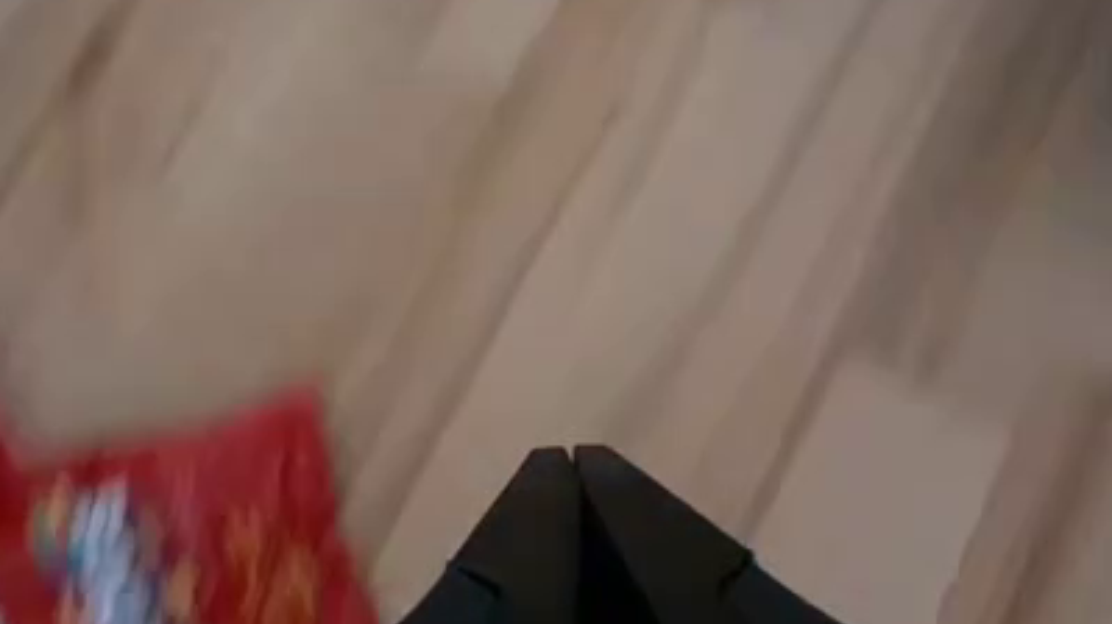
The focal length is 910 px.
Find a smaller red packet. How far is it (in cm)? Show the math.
Pixel: (193, 558)
Endpoints: (53, 608), (335, 531)
Size in pixels = √((335 - 53)² + (608 - 531)²) = 292 px
Physical size ≈ 5.8 cm
Depth = focal length · physical size / size in pixels = 910 · 5.8 / 292 = 18.1 cm
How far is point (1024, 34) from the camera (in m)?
0.215
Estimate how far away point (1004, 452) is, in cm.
19.9
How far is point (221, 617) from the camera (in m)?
0.182
